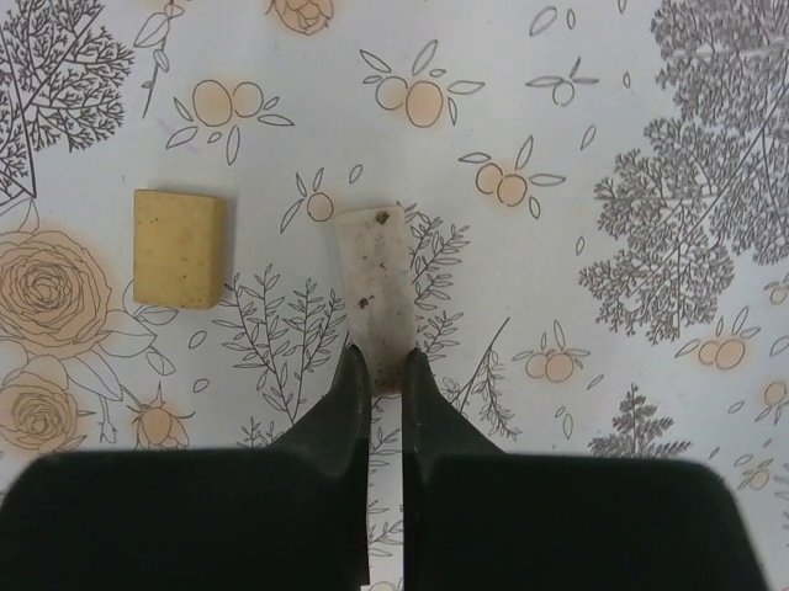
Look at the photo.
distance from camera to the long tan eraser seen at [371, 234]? 141 mm
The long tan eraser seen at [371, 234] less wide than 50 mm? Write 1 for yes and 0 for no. 1
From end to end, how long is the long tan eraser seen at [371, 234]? 56 mm
